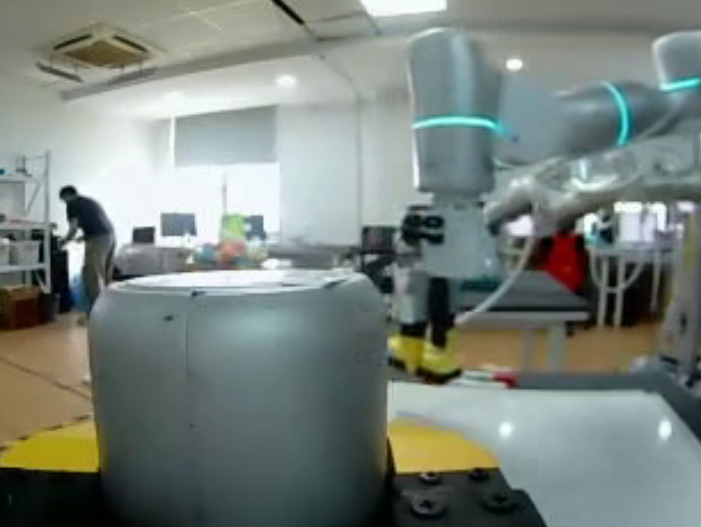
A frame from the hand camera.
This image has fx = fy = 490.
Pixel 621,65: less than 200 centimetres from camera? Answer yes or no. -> no
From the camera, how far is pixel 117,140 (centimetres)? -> 522.4 centimetres
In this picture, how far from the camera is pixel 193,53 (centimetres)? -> 409.6 centimetres
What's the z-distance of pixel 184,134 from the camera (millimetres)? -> 5255 millimetres
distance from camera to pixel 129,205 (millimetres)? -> 5422 millimetres
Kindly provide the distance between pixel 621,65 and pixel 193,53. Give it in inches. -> 164.4 inches
